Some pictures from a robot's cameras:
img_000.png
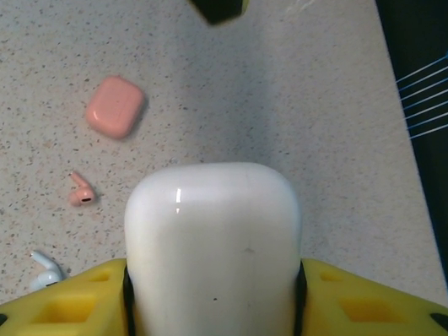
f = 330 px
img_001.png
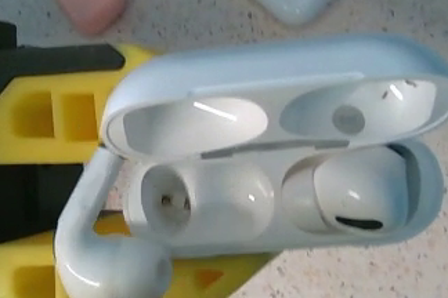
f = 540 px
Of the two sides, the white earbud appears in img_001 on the left.
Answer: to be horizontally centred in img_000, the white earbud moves right.
